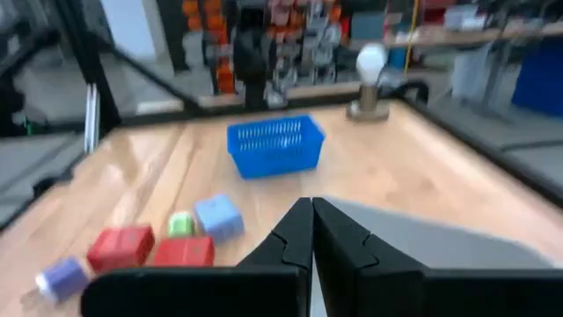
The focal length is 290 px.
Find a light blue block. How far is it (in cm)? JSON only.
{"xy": [220, 217], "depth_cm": 33.8}
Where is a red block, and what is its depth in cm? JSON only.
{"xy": [120, 250], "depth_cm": 30.1}
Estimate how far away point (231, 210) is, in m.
0.347
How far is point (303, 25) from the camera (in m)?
2.078
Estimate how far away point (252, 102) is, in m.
0.705
